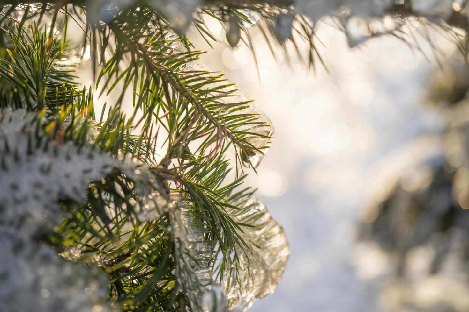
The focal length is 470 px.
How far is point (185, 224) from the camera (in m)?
0.26
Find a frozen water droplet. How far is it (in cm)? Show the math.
Position in the image: (232, 31)
Edge pixels: (231, 15), (234, 47)
Span in pixels = sqrt((234 - 231)^2 + (47 - 15)^2) = 32 px
Real span: about 1.7 cm
Distance = focal length * real span / span in pixels = 470 * 1.7 / 32 = 25.0 cm
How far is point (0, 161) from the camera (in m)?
0.21
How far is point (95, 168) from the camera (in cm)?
22.3
